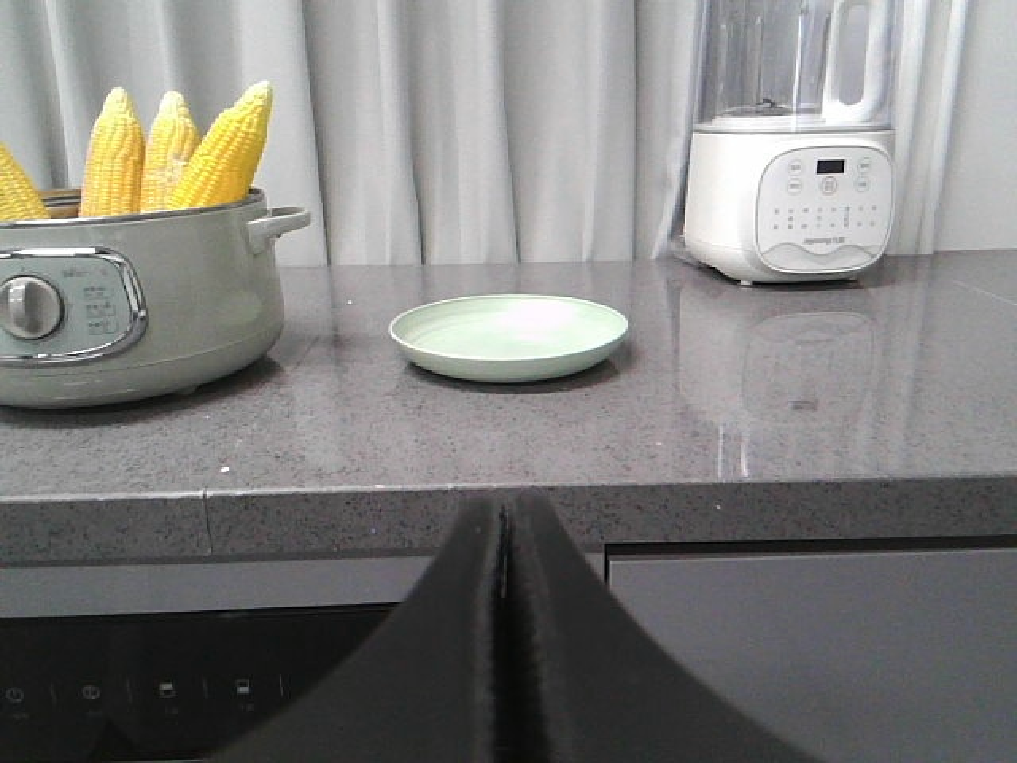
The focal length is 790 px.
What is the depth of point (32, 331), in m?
0.493
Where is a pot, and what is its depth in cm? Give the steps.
Pixel: (153, 302)
Opposite edges: (153, 213), (156, 394)
Apparent span = √((156 − 153)² + (394 − 213)²) = 181 px
True span ≈ 12.3 cm
Distance from the camera = focal length × true span / apparent span = 790 × 12.3 / 181 = 53.7 cm
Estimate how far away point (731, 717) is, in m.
0.066
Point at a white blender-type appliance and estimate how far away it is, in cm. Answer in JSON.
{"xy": [788, 202], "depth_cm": 81.9}
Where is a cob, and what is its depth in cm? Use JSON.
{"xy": [220, 170], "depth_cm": 58.2}
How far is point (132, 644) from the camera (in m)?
0.484
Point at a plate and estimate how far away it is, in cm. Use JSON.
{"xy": [485, 337], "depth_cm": 68.7}
